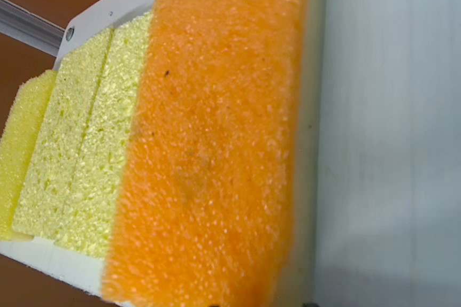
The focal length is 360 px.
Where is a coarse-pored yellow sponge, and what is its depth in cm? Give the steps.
Pixel: (86, 223)
Opposite edges: (80, 252), (129, 21)
Size in the image = √((129 − 80)² + (252 − 21)²) = 236 px
Actual size ≈ 11.9 cm
Depth = focal length × actual size ÷ size in the image = 360 × 11.9 ÷ 236 = 18.2 cm
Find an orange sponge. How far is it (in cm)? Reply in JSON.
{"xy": [200, 245], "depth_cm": 10.9}
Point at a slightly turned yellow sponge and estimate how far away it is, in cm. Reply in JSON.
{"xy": [4, 181], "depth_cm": 25.7}
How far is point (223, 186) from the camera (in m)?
0.110
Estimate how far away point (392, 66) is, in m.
0.109
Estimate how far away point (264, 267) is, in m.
0.095
